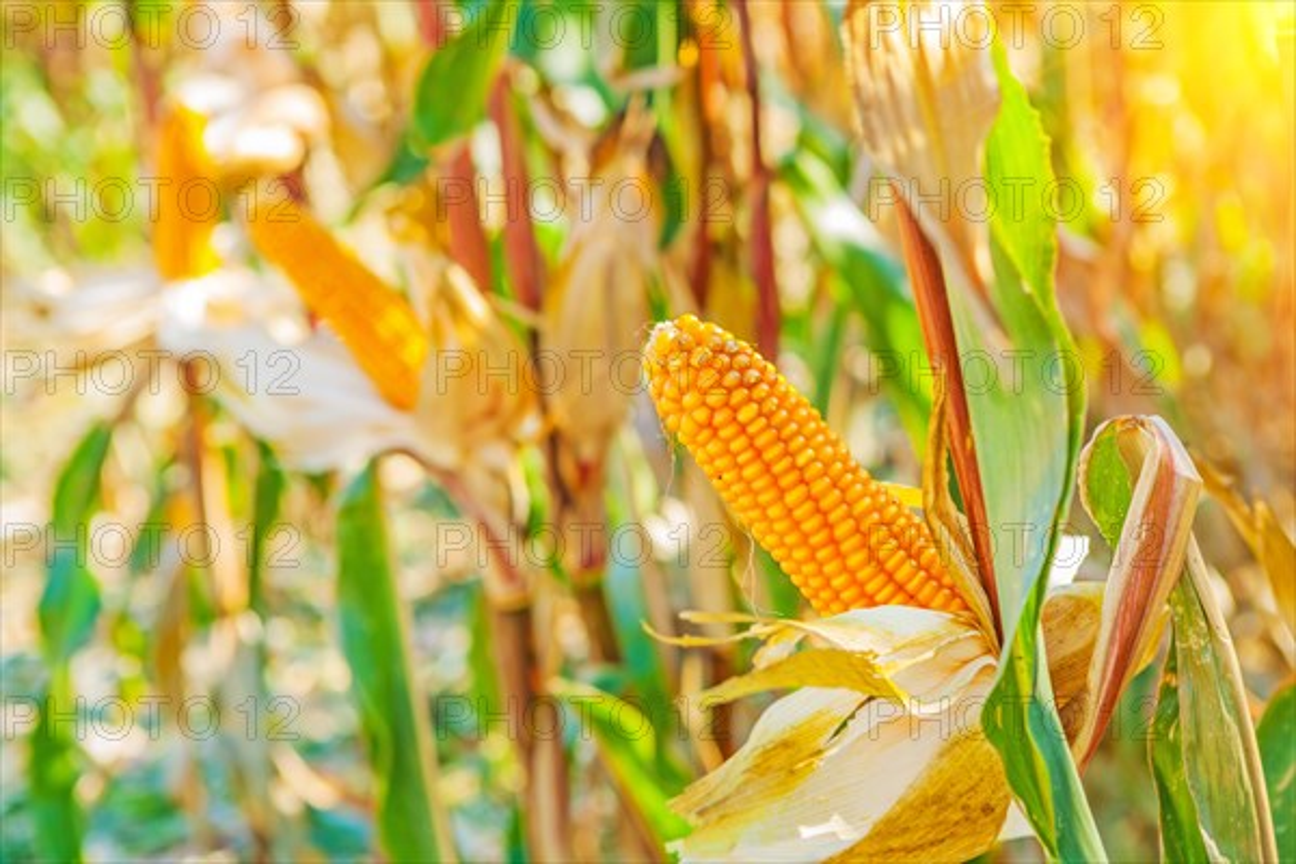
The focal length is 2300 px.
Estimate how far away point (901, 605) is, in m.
0.927
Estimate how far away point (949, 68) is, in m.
0.892
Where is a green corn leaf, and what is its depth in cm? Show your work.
Pixel: (1197, 651)
Edges: (1119, 417), (1223, 858)
Size in the image = sqrt((1223 - 1119)**2 + (858 - 417)**2) = 453 px
Physical size ~ 17.8 cm
Distance = focal length * physical size / size in the image = 2300 * 17.8 / 453 = 90.4 cm
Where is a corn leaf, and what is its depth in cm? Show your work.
Pixel: (1029, 480)
Edges: (996, 46), (1055, 856)
Size in the image = sqrt((1055 - 996)**2 + (856 - 46)**2) = 812 px
Physical size ~ 30.4 cm
Distance = focal length * physical size / size in the image = 2300 * 30.4 / 812 = 86.1 cm
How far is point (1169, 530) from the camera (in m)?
0.871
